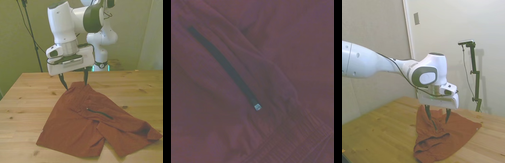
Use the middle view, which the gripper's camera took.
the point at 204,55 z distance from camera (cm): 27.6
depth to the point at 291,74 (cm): 26.6
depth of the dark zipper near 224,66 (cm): 27.5
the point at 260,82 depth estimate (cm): 27.0
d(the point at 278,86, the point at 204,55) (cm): 10.6
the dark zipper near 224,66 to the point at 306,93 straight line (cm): 11.1
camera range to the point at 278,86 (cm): 26.3
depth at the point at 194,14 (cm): 29.4
